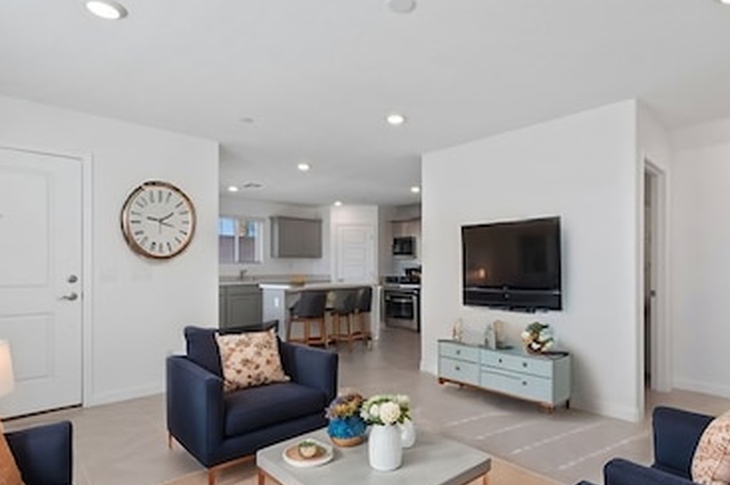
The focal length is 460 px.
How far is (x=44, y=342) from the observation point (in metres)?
4.02

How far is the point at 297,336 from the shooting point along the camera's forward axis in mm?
6982

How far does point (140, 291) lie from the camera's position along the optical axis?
4.45 m

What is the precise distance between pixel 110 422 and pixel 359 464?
260 cm

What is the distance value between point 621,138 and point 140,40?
3.29 m

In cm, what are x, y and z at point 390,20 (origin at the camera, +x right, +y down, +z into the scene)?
(16, -114, 243)

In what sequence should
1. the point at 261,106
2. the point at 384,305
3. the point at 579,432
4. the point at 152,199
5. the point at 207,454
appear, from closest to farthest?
1. the point at 207,454
2. the point at 579,432
3. the point at 261,106
4. the point at 152,199
5. the point at 384,305

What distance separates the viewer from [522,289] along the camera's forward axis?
3.93 metres

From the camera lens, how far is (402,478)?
1794 millimetres

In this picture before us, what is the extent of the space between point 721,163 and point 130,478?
516 cm

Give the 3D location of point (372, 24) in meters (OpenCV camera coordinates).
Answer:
(0.07, -1.14, 2.49)

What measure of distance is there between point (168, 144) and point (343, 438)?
11.6 ft

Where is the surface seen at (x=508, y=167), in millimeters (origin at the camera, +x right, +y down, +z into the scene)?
(1400, -702, 4250)

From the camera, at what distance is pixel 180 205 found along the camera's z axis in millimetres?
4658

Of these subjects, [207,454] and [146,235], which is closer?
[207,454]

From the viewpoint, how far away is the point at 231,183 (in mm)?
7229

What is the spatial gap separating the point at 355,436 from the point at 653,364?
339 cm

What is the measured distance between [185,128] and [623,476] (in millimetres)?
4350

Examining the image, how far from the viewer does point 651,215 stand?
13.4 feet

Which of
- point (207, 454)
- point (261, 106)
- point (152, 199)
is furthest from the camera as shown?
point (152, 199)

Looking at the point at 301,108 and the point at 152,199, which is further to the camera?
the point at 152,199

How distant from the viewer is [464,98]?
346 centimetres

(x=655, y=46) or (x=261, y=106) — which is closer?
(x=655, y=46)
